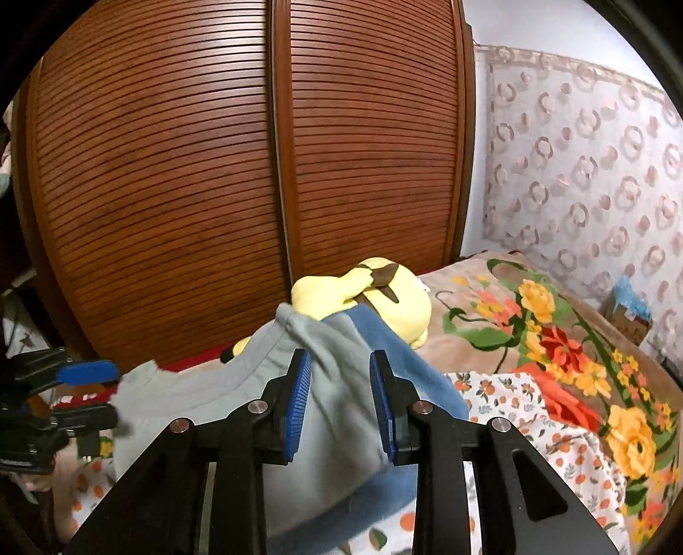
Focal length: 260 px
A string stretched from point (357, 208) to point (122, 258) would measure 67 centimetres.
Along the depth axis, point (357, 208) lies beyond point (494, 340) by 12 centimetres.
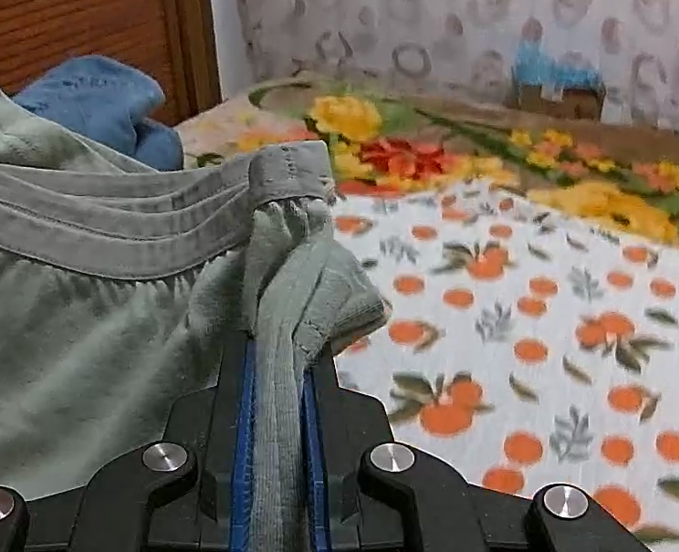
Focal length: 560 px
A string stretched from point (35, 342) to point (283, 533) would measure 9 centimetres.
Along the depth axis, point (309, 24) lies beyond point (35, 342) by 193 centimetres.
